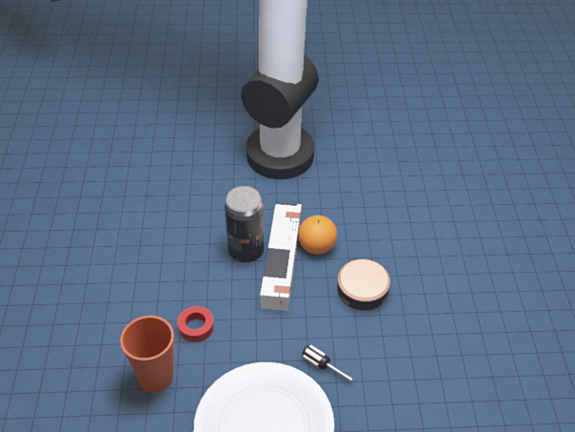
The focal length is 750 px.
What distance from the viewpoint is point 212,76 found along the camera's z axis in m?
1.628

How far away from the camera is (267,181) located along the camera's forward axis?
4.634 feet

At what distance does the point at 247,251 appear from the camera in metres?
1.252

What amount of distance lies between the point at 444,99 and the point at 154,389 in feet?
2.849

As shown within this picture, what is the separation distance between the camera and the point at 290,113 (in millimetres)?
1286

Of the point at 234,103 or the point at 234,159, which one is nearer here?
the point at 234,159

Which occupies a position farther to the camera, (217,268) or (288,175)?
(288,175)

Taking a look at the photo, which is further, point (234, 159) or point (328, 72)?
point (328, 72)

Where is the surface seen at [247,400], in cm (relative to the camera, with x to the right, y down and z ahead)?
(-5.9, 26.9, 110.1)

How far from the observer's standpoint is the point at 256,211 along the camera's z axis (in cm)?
119.7

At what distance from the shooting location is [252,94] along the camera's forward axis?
130.1cm

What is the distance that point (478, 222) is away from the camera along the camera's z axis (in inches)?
53.00

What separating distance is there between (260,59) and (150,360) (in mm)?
540

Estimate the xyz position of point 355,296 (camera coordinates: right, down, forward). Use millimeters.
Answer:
(108, 127, 1192)

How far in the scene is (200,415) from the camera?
1075mm

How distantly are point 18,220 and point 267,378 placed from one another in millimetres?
549

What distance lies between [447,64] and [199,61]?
1.812ft
